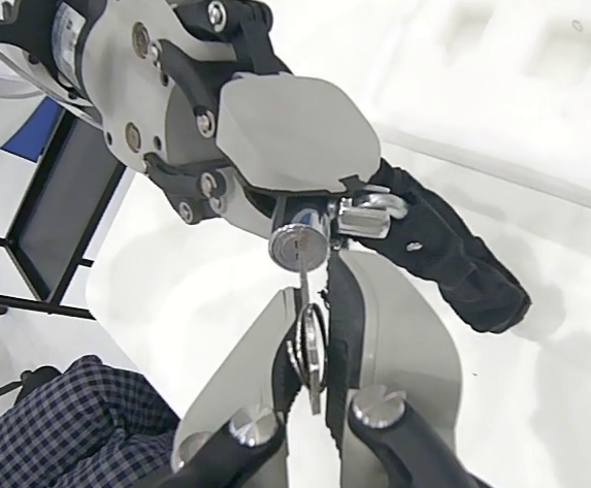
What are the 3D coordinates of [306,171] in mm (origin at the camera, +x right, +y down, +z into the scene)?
(2, -23, 156)

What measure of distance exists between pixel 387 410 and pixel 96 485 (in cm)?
78.5

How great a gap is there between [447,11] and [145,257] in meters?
0.467

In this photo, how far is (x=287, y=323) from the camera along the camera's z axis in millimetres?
114

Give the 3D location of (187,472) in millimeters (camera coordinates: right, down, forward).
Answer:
(-18, 36, 77)

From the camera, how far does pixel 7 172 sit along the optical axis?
239.7 cm

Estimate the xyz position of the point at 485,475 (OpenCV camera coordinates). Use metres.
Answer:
(0.146, 0.180, 0.360)

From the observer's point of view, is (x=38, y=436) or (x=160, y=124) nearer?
(x=160, y=124)

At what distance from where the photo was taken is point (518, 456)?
35.0 cm

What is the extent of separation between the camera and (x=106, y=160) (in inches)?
46.59

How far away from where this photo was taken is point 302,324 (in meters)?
0.112

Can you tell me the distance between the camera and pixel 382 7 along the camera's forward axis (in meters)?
0.529

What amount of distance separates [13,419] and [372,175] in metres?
0.931

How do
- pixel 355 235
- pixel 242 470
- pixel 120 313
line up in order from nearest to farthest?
1. pixel 242 470
2. pixel 355 235
3. pixel 120 313

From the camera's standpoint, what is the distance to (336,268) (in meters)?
0.115

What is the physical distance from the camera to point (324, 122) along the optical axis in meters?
0.168

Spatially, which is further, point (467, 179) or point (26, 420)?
point (26, 420)

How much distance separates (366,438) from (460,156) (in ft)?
1.235

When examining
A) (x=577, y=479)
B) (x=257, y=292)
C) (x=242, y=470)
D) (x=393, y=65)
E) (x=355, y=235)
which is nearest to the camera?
(x=242, y=470)

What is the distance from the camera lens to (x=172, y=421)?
98.3 cm

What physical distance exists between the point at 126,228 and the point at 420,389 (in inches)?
26.89

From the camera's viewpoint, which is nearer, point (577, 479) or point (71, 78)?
point (71, 78)

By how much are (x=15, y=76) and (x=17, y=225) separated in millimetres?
1235
